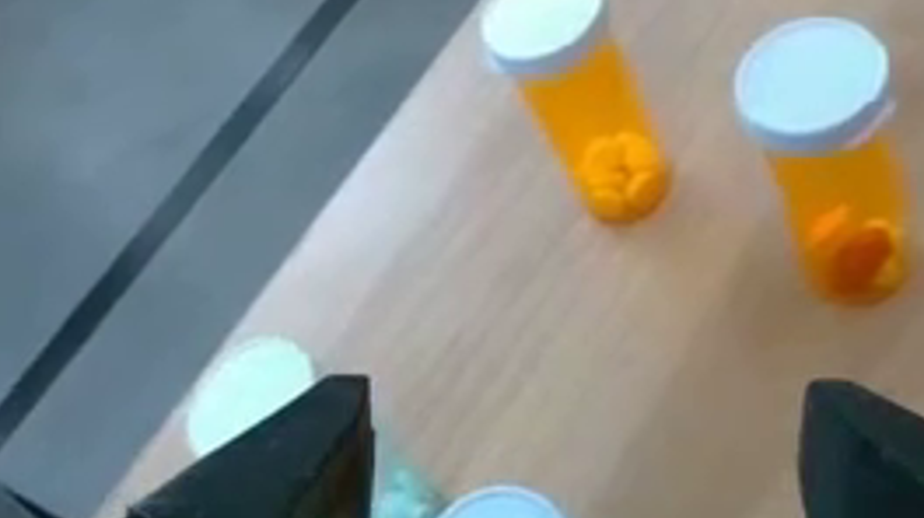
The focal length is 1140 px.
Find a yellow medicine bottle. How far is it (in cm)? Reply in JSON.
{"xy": [547, 40], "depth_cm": 22.6}
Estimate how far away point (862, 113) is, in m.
0.19
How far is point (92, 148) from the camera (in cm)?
204.7
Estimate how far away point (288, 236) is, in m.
1.73
